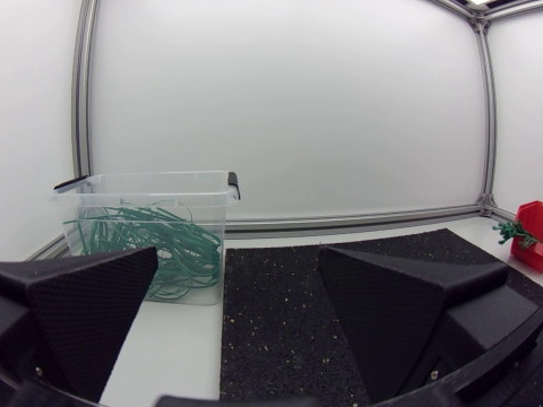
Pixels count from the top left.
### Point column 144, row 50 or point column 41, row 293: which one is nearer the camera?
point column 41, row 293

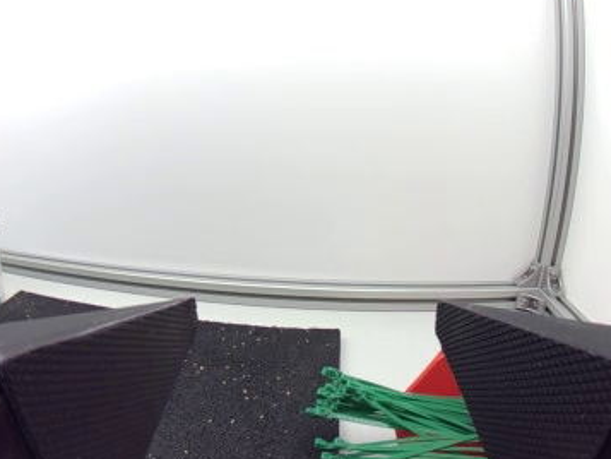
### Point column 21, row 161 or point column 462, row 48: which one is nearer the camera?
point column 462, row 48

